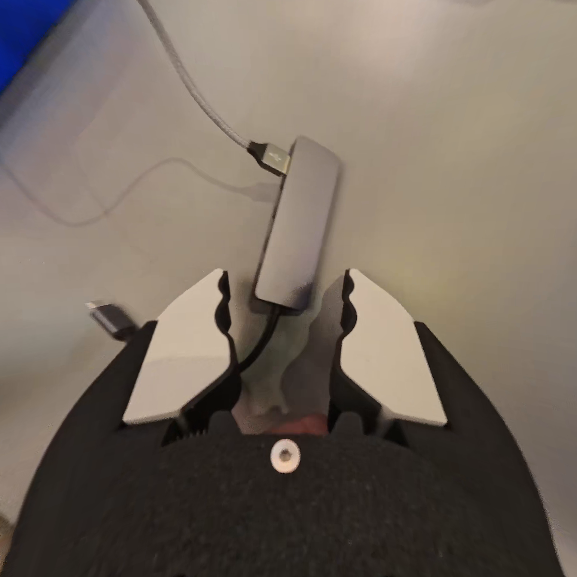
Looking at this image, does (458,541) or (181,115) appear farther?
(181,115)

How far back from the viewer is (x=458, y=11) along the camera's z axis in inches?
7.01

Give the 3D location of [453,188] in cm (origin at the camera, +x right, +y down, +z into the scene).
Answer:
(10.4, -6.2, 15.2)

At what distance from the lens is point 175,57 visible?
194 mm

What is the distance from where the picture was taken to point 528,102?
0.519ft

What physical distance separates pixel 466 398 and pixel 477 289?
0.330 feet

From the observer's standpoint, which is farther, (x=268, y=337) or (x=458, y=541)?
(x=268, y=337)

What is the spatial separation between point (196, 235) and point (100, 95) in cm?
15.4

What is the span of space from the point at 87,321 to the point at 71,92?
7.65 inches

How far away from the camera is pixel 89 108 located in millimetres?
194

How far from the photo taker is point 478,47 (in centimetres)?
17.0

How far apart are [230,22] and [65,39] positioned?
0.149 meters

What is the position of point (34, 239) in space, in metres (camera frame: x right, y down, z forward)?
(-0.182, -0.036, 0.174)

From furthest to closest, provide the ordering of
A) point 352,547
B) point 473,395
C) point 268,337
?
point 268,337, point 473,395, point 352,547

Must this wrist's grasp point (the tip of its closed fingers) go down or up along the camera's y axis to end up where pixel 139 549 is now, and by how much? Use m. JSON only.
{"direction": "down", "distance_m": 0.051}

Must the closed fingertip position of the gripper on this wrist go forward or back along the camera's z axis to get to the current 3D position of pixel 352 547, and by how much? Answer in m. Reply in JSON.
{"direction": "back", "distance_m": 0.105}

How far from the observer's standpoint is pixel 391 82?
6.76 inches

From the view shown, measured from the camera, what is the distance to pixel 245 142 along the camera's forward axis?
143 millimetres

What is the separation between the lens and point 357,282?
11.1 centimetres

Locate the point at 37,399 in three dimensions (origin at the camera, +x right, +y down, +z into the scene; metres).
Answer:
(-0.155, 0.069, 0.150)

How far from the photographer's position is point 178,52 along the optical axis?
19.8 cm

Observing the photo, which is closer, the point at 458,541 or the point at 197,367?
the point at 458,541

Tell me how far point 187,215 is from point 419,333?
156 millimetres

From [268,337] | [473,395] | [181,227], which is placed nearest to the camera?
[473,395]

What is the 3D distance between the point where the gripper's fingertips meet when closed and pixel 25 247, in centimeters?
19.1

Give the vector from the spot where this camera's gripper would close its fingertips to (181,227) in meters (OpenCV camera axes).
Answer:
(-0.072, -0.032, 0.022)

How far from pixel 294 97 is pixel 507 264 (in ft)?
0.588
